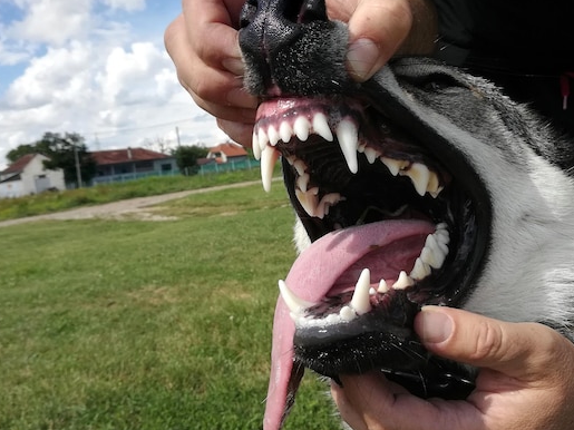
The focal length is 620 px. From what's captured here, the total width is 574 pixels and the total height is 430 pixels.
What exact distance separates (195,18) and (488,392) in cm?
149

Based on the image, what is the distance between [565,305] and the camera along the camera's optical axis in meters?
1.96

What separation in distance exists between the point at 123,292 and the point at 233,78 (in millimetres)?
7812

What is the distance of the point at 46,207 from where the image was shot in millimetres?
35677

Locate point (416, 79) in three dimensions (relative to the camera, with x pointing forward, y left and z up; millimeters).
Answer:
(1914, -401, 421)

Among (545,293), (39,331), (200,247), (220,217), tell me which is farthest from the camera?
(220,217)

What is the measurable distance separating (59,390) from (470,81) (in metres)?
4.55

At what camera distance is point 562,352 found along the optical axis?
5.37 feet

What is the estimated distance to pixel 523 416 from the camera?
5.42 feet

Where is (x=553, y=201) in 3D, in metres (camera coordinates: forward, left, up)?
(2.01, -0.86, 0.05)

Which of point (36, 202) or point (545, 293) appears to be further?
point (36, 202)

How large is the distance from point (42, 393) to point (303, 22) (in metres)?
4.69

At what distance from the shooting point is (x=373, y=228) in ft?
6.53

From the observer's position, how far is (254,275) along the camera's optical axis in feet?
30.5

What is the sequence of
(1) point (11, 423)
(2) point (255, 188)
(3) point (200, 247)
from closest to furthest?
1. (1) point (11, 423)
2. (3) point (200, 247)
3. (2) point (255, 188)

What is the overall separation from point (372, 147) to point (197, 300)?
6723 millimetres

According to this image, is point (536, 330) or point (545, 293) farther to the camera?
point (545, 293)

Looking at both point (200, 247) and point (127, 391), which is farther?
point (200, 247)

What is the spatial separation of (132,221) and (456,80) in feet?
76.0

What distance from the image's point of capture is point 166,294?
29.1 feet

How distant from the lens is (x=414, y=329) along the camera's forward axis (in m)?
1.61

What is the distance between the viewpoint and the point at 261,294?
792cm

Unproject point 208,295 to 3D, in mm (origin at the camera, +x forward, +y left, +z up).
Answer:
(8388, 1065, -1101)
